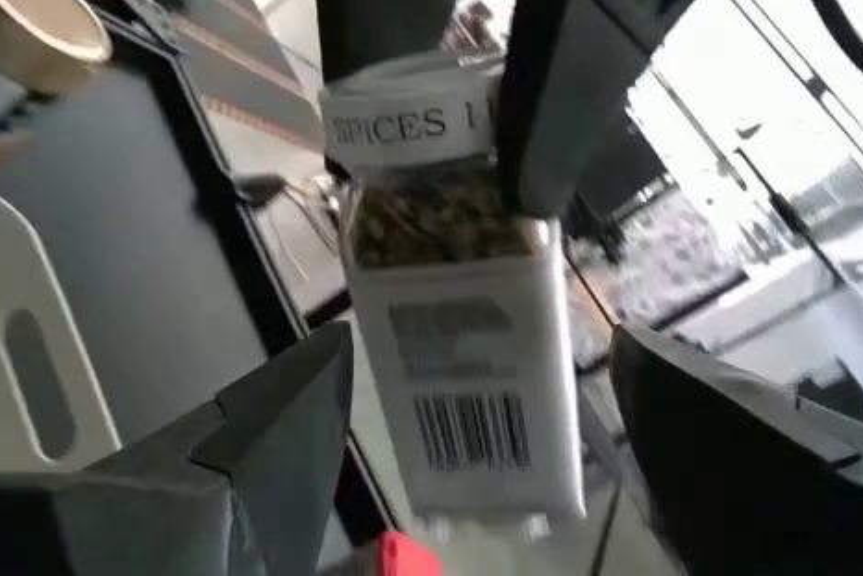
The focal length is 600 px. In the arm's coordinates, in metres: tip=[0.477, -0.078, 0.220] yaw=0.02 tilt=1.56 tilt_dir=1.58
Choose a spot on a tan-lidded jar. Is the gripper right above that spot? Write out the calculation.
Tan-lidded jar: at (2, 49)
Spot straight below the gripper: (493, 347)
Offset right in the picture: about -0.149 m
Offset up in the picture: about 0.150 m
Picture right, in the arm's axes = (cos(yaw), sin(yaw)) = (cos(0.02), sin(0.02)) = (1.000, 0.020)
Picture up, in the arm's axes = (-sin(yaw), cos(yaw)) = (-0.020, 1.000)
Move = offset right * picture right + offset up * picture up = -0.149 * (1.000, 0.020) + 0.150 * (-0.020, 1.000) = (-0.152, 0.147) m
Target = tip + move = (0.477, -0.078) + (-0.152, 0.147) = (0.325, 0.069) m
Length of the move = sqrt((-0.152)^2 + 0.147^2) = 0.211 m
Lined up (within 0.02 m)? 0.211 >= 0.02, so no
